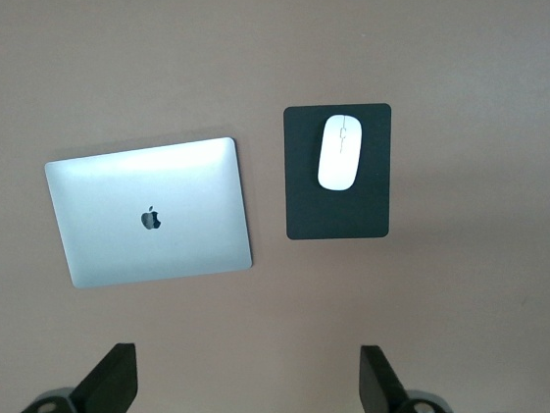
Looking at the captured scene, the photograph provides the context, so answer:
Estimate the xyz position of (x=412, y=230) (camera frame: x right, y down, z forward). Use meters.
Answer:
(0.222, 0.038, 0.615)

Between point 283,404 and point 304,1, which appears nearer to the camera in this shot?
point 304,1

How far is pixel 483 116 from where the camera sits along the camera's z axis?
1.925 ft

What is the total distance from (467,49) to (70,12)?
0.59 meters

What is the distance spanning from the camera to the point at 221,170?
1.945ft

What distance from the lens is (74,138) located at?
599mm

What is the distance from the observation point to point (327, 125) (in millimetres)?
568

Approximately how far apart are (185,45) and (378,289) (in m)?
0.49

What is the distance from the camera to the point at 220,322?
0.65m

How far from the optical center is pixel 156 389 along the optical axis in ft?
2.19

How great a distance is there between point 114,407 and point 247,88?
52.0 centimetres

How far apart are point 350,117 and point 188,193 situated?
0.27 metres

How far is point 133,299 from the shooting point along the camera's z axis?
64.0cm

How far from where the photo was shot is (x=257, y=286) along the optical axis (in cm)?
63.4

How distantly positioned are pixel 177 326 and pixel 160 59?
0.43m

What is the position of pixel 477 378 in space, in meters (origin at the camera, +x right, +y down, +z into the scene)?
(0.358, 0.303, 0.656)

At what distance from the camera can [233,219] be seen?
60.6 cm

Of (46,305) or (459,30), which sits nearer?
(459,30)

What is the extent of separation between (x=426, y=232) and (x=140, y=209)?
463mm

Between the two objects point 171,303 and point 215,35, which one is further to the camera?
point 171,303

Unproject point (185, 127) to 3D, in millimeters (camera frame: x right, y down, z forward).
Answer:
(-139, -123, 594)
